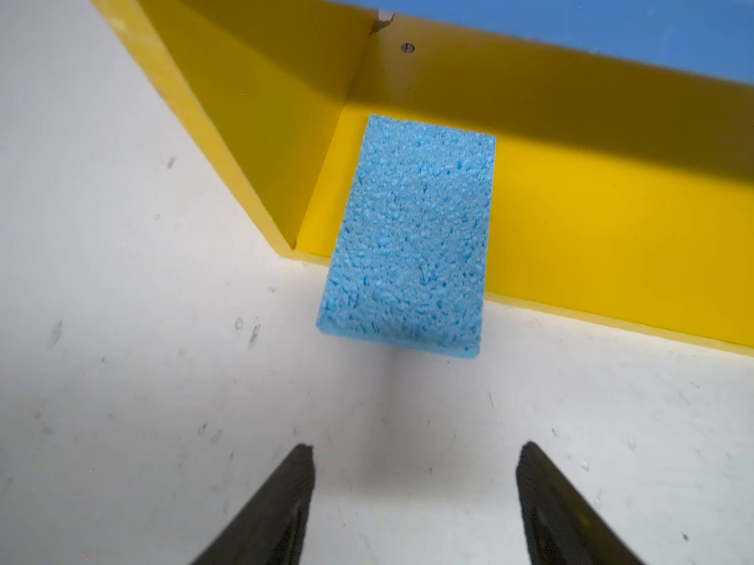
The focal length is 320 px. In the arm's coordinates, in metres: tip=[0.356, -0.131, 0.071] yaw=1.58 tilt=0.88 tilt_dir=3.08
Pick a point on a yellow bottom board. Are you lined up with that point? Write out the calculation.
Yellow bottom board: pixel (599, 220)
Where the gripper would land if lowered vertically: (402, 442)
Offset right in the image ~ 0.115 m
Offset up in the image ~ 0.112 m
Image right, in the arm's axes = (cos(yaw), sin(yaw)) = (cos(1.58), sin(1.58)) = (-0.009, 1.000)
Image up, in the arm's axes = (-sin(yaw), cos(yaw)) = (-1.000, -0.009)
Move = offset right * image right + offset up * image up = 0.115 * (-0.009, 1.000) + 0.112 * (-1.000, -0.009) = (-0.113, 0.114) m
Goal = tip + move = (0.356, -0.131) + (-0.113, 0.114) = (0.243, -0.017) m
Distance to move = sqrt((-0.113)**2 + 0.114**2) = 0.161 m
Lined up (within 0.02 m)? 0.161 >= 0.02, so no
